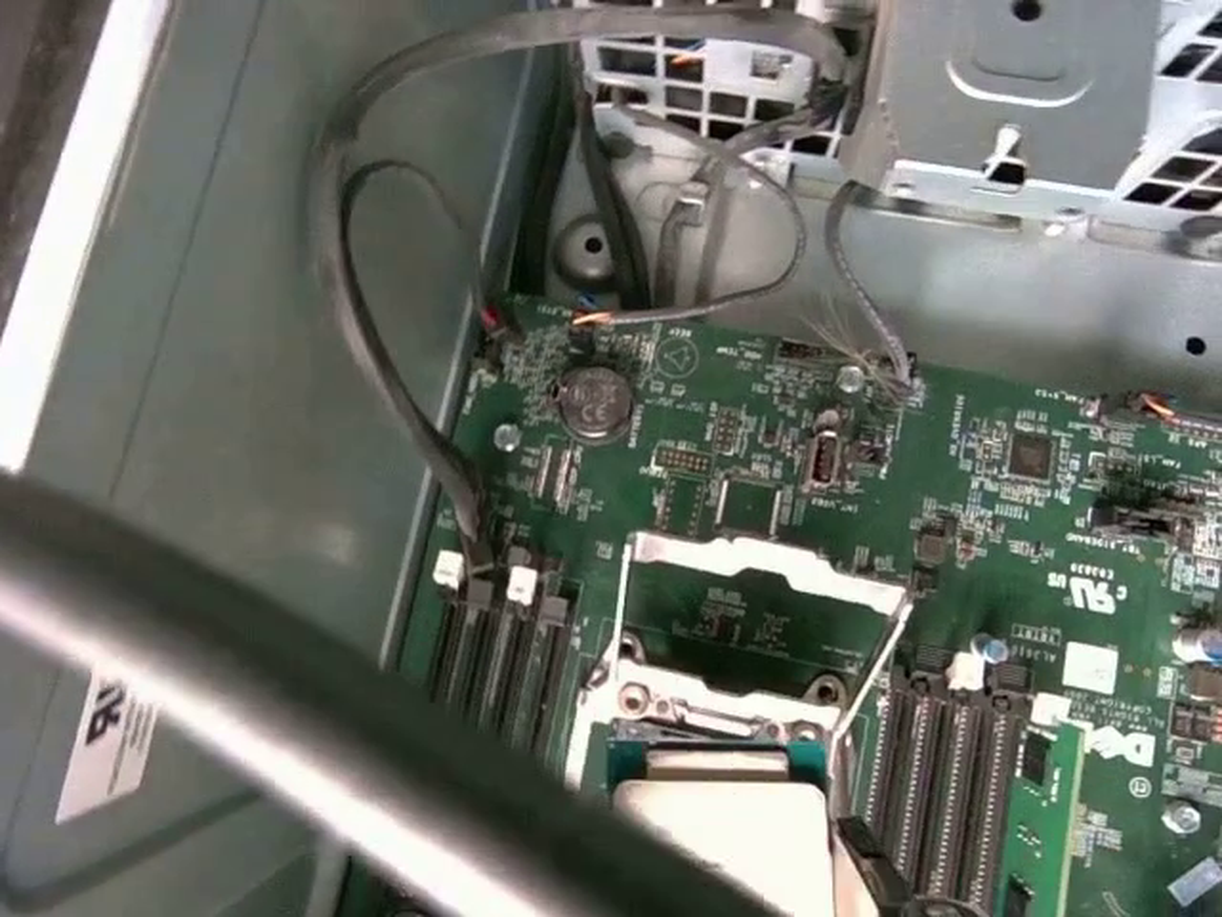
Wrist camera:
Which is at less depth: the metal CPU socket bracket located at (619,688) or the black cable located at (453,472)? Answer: The black cable.
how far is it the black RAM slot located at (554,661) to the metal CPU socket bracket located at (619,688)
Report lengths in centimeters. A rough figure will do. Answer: 2 cm.
